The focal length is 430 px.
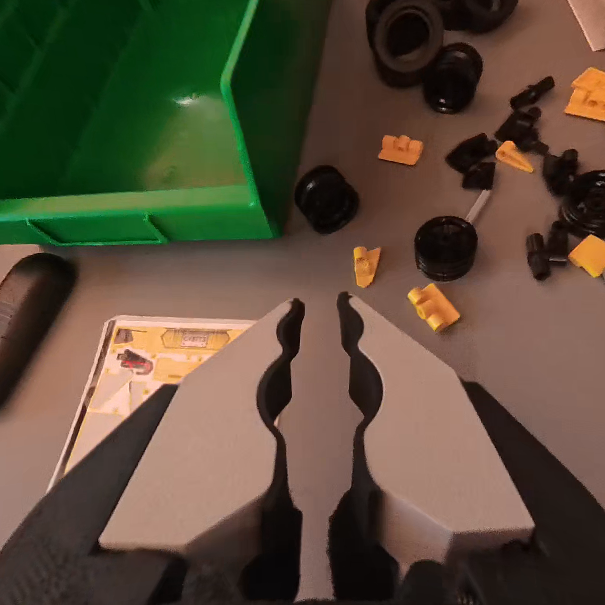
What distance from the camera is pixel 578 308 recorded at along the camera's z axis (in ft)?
0.63

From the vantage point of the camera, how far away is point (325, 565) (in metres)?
0.17

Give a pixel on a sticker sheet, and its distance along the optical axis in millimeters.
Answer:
(148, 361), 245 millimeters

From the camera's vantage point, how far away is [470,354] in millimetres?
196

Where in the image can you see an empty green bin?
(94, 53)

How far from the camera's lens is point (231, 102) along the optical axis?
0.569 ft

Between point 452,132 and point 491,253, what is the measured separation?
0.296 ft

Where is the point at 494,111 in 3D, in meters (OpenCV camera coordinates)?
(0.118, -0.112, 0.263)

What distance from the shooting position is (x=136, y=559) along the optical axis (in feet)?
0.20

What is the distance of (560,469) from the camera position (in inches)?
2.76

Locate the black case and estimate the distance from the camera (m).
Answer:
(5, 333), 0.262 m

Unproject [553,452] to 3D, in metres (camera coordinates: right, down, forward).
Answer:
(0.105, 0.063, 0.166)

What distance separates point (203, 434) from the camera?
8.1cm

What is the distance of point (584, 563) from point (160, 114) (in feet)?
1.22

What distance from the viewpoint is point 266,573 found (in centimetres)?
17.4
